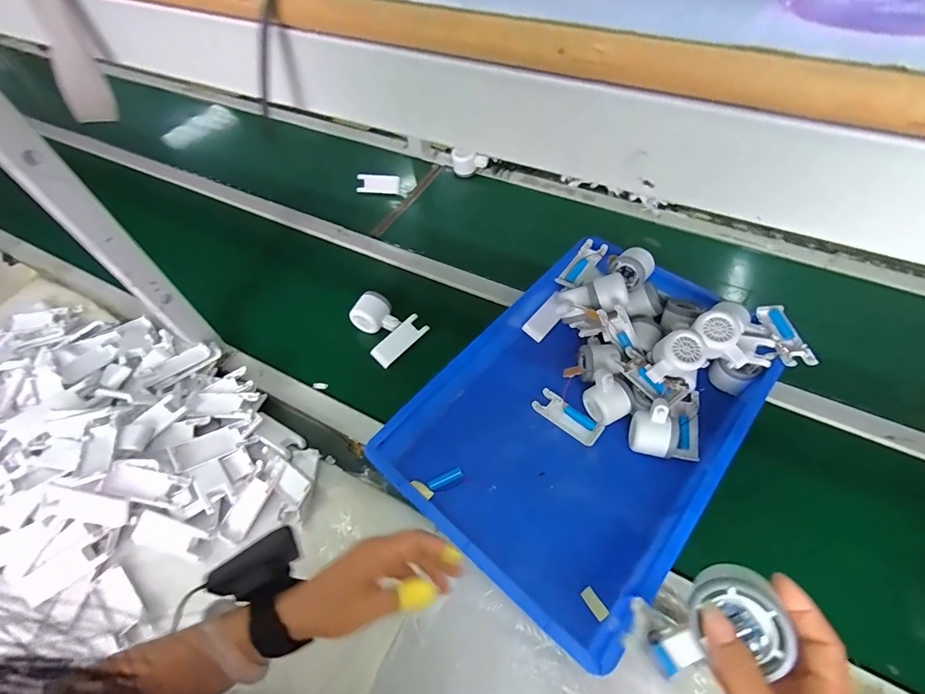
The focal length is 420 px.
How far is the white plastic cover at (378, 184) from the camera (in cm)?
100.0
